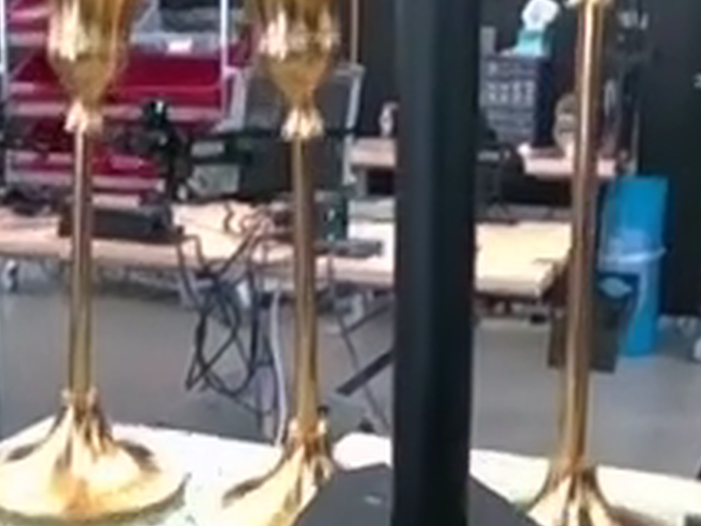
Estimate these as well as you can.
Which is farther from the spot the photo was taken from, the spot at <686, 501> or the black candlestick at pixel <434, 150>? The spot at <686, 501> is the farther one.
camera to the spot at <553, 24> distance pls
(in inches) The spot at <553, 24> sits about 183.5 in away.
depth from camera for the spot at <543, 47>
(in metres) I'd say 4.671 m.
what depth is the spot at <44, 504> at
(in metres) Somewhere near 0.305 m.
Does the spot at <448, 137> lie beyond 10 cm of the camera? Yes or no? No
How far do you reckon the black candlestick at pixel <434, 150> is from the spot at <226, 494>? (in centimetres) I'd say 25.5 cm.
